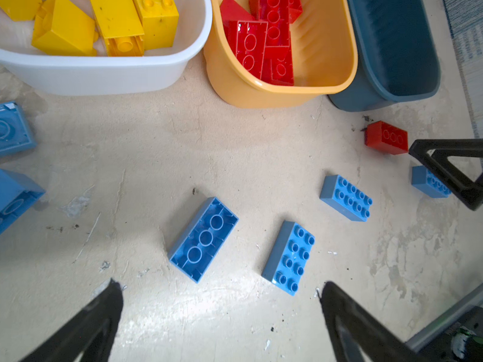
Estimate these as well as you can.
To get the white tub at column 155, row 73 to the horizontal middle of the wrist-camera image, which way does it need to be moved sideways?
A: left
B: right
B

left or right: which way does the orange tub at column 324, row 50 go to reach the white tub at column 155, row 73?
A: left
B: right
A

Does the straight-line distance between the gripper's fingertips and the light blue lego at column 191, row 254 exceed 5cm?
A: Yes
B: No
A

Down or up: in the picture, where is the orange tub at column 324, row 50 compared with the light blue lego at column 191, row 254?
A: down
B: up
B

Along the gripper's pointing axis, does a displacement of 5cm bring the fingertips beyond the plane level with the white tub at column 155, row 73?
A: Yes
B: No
B

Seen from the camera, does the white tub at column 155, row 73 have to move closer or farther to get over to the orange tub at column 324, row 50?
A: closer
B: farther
B

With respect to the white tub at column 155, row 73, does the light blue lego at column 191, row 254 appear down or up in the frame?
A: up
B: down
B

